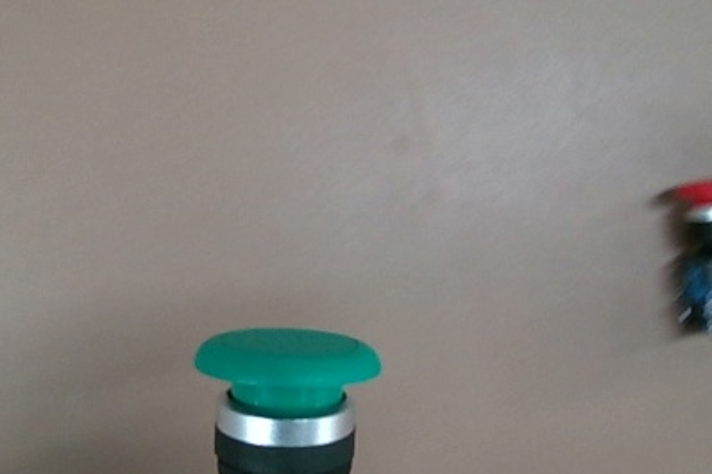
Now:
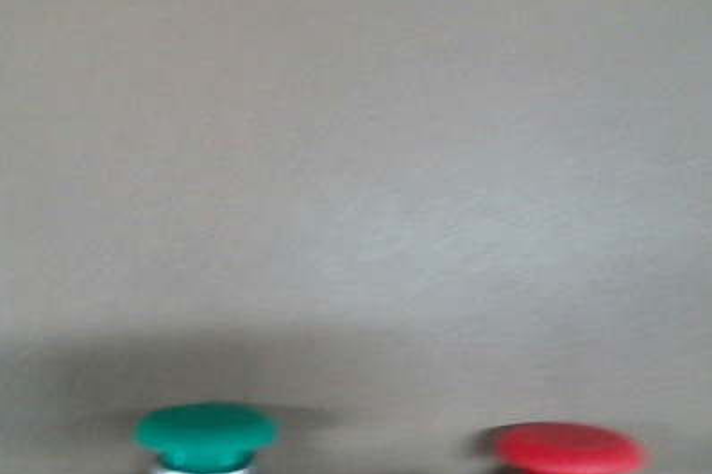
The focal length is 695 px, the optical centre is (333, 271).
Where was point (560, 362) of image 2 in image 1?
[699, 147]
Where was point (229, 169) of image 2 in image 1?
[500, 63]
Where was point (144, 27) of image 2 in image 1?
out of view
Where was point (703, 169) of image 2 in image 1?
out of view
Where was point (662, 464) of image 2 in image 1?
out of view
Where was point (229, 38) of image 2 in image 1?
out of view
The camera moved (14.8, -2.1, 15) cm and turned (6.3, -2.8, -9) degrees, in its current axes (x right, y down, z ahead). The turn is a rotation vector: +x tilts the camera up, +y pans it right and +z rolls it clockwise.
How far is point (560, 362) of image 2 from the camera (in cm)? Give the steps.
Same point in image 1: (699, 147)
Lens distortion: small
Without the rotation = (699, 147) rotated by (-6.3, 2.8, 9) degrees = (749, 284)
Shift in x = 749 - 560 = 189 px
Pixels from centre = 749 - 333 = 416 px
Depth = (focal length × move right - pixels from centre × move ahead) / shift = (695 × 14.8 - 416 × 15) / 189 = (10286 - 6240) / 189 = 4046 / 189 = 21.4 cm
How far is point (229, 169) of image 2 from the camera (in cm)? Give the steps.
Same point in image 1: (500, 63)
Lens distortion: small
Without the rotation = (500, 63) rotated by (-6.3, 2.8, 9) degrees = (556, 172)
Shift in x = 556 - 229 = 327 px
Pixels from centre = 556 - 333 = 223 px
Depth = (focal length × move right - pixels from centre × move ahead) / shift = (695 × 14.8 - 223 × 15) / 327 = (10286 - 3345) / 327 = 6941 / 327 = 21.2 cm
